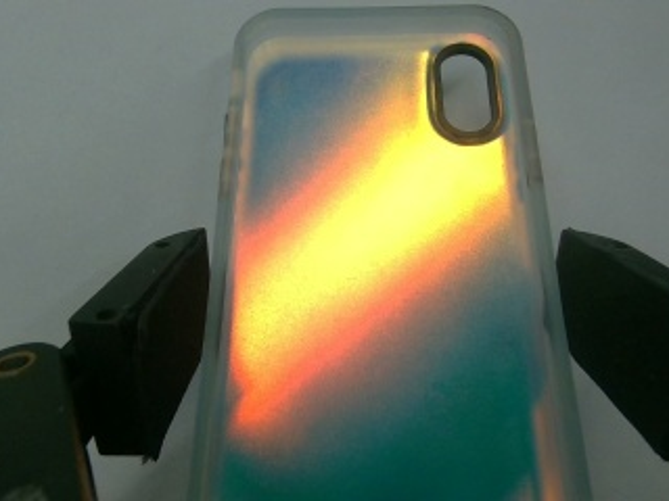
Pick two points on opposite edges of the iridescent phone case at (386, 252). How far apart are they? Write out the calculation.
True span ≈ 6.5 cm
Opposite edges: (214, 252), (550, 252)
Apparent span = 550 − 214 = 336 px
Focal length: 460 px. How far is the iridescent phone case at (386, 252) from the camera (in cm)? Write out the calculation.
Depth = focal length × true span / apparent span = 460 × 6.5 / 336 = 8.9 cm
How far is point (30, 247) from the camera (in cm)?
11.8
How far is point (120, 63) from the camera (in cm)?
14.0
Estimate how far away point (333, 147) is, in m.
0.095
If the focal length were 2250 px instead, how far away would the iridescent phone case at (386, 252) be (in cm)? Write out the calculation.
Depth = focal length × true span / apparent span = 2250 × 6.5 / 336 = 43.5 cm
